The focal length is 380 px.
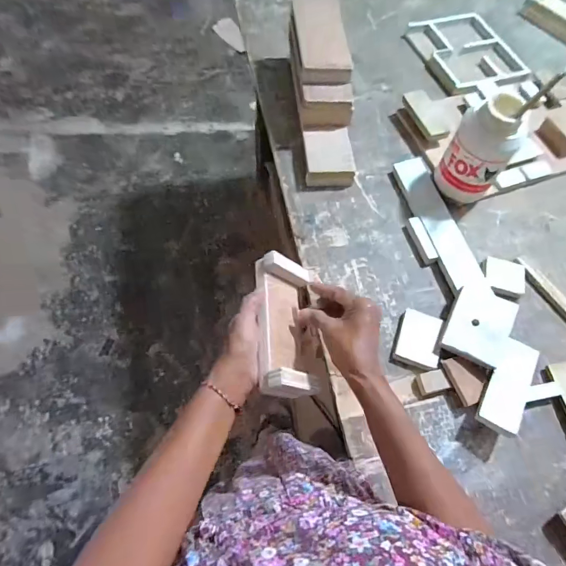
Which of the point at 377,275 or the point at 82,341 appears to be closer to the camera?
the point at 377,275

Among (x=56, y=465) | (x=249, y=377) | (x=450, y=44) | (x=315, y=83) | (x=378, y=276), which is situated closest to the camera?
(x=249, y=377)

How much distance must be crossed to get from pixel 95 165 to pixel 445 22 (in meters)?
1.550

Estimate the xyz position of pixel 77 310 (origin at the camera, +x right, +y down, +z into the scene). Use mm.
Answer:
(-775, 107, 1538)

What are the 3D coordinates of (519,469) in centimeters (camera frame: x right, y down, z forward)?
(31.9, 25.1, 46.6)

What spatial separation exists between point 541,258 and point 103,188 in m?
1.706

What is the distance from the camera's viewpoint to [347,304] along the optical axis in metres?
0.398

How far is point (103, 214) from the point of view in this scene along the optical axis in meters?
1.715

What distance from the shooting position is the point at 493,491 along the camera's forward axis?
1.489 ft

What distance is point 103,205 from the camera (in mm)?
1731

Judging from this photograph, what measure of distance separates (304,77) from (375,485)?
634mm

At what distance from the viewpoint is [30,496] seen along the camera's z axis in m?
1.271

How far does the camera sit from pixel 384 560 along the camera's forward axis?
0.745ft

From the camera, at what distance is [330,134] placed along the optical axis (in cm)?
67.4

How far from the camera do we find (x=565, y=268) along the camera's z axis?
60.9cm

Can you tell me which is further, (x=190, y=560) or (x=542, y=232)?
(x=542, y=232)

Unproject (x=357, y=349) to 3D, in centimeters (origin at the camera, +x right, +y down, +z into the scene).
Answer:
(7.7, 6.8, 37.1)

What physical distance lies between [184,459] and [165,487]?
26 mm

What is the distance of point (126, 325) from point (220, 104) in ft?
4.142

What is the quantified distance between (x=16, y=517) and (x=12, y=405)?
0.353 metres

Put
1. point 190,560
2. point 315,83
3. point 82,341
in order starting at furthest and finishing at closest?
point 82,341
point 315,83
point 190,560

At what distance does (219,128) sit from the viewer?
201.5 cm

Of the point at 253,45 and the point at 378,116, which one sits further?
the point at 253,45
